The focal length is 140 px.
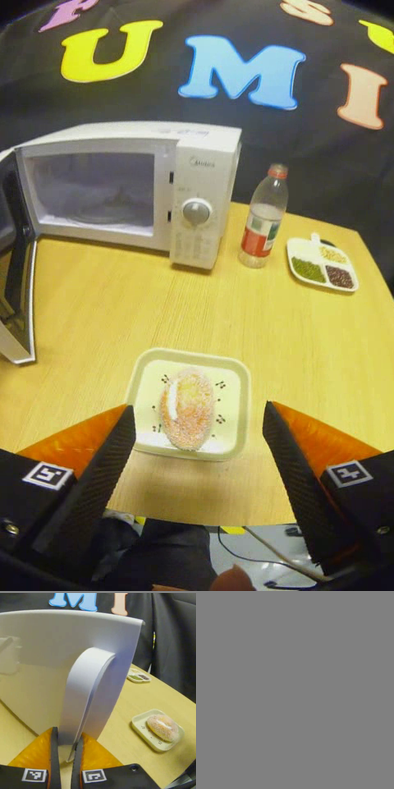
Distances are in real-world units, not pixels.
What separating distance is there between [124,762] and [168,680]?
3.155ft

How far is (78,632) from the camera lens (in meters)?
0.106

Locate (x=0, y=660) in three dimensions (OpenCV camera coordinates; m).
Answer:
(-0.186, -0.065, 0.200)

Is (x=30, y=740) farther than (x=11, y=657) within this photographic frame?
Yes

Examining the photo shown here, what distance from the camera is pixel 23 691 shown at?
191mm

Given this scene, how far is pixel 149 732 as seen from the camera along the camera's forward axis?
352mm

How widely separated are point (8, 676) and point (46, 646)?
13.9 centimetres

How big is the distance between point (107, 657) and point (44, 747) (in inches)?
3.93

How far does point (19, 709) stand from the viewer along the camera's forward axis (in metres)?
0.229

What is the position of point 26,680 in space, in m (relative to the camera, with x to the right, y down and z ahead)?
(-0.104, -0.015, 0.174)

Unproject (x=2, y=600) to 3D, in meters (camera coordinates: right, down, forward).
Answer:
(-0.491, -0.569, 0.414)

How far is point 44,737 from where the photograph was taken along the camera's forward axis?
114 mm

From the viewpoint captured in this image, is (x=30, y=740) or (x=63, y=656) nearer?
(x=63, y=656)

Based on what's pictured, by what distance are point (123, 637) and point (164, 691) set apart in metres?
0.657

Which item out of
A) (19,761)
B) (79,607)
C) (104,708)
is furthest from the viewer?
(79,607)

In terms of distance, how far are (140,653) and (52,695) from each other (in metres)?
1.161

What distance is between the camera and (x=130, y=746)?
0.981 feet

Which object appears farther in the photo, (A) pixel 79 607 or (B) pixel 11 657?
(A) pixel 79 607

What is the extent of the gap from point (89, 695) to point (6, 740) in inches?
9.68

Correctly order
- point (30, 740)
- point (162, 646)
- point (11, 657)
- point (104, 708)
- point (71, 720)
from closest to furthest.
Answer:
point (71, 720) → point (104, 708) → point (11, 657) → point (30, 740) → point (162, 646)

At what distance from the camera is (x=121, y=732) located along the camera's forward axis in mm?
338

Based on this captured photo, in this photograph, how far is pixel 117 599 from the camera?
2.750 ft

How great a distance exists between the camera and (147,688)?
647 mm
